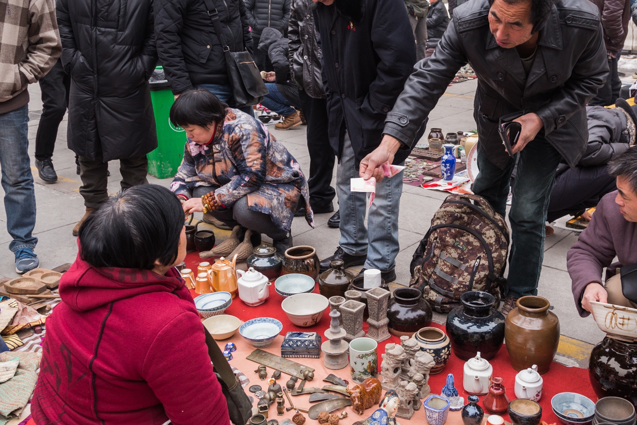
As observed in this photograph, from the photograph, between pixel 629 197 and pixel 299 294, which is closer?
pixel 629 197

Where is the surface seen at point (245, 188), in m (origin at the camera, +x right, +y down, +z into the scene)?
(-0.44, -0.14, 3.80)

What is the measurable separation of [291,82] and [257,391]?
4.25 metres

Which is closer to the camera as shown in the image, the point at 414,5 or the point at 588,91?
the point at 588,91

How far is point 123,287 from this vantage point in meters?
1.70

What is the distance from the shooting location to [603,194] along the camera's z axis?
3.89m

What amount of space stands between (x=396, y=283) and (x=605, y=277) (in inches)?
47.4

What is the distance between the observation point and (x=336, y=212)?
466 cm

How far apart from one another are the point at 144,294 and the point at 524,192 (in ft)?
6.58

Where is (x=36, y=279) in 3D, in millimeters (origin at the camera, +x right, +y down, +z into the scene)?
(-1532, 365, 3497)

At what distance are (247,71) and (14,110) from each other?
150cm

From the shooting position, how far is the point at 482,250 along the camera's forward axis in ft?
10.2

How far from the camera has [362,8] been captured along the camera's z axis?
3.21 m

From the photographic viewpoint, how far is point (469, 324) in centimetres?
274

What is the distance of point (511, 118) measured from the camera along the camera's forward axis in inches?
113

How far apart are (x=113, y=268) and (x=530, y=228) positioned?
211cm

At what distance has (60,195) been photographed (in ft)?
17.4

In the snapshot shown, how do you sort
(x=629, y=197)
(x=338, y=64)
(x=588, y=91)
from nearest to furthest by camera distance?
1. (x=629, y=197)
2. (x=588, y=91)
3. (x=338, y=64)

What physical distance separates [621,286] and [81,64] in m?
3.42

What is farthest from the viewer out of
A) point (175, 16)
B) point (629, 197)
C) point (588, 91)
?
point (175, 16)

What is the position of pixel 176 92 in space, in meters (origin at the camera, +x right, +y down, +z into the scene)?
(-0.95, -0.81, 4.31)

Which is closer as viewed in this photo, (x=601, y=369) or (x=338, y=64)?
(x=601, y=369)

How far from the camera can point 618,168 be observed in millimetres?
2421
